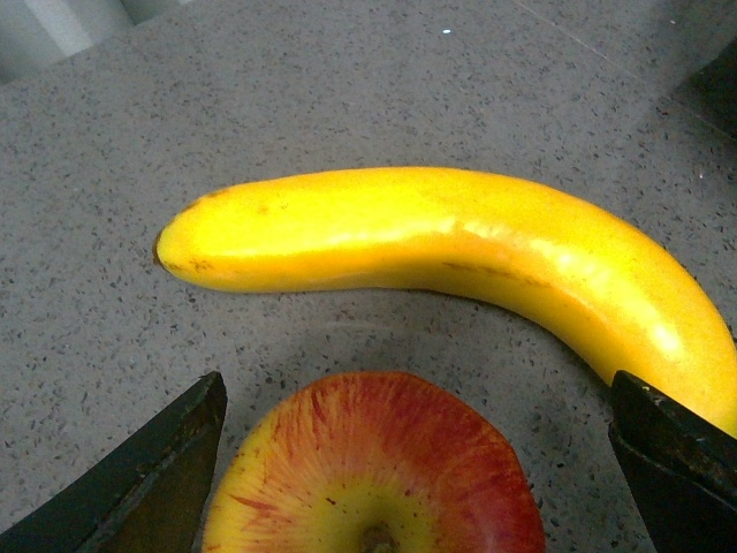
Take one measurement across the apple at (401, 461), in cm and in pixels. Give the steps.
Real size ≈ 5.6 cm
Edges: (233, 461), (518, 461)
Size in pixels = 518 - 233 = 285 px
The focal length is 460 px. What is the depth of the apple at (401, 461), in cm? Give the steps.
Depth = focal length × real size / size in pixels = 460 × 5.6 / 285 = 9.0 cm
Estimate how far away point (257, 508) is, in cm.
8.2
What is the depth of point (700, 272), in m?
0.162
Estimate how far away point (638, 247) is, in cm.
13.0
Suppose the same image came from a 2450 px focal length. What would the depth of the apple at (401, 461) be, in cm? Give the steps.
Depth = focal length × real size / size in pixels = 2450 × 5.6 / 285 = 48.1 cm
